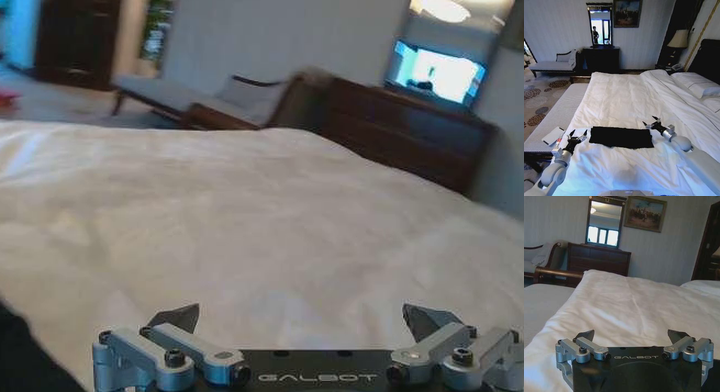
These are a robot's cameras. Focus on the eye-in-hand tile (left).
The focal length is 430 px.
> Give the depth of the spot at pixel (382,34) relative to the camera. Give it in inches.
about 131.0 inches
> Check if the spot at pixel (325,245) is closer to camera than the spot at pixel (131,258).
no
> Distance from the spot at pixel (131,258) to the spot at pixel (233,224)? Give it in inches.
about 6.5 inches
> What is the distance between the spot at pixel (384,299) and the spot at pixel (382,34), measured point to point? Give it in inches.
about 128.2 inches
> The spot at pixel (384,299) — depth? Give it in inches.
about 19.0 inches
> Compute the depth of the spot at pixel (233,224) in camera coordinates. Give it in inches.
about 22.5 inches
> For my depth test, please say which of the spot at pixel (55,319) and the spot at pixel (48,161) is the farther object.
the spot at pixel (48,161)
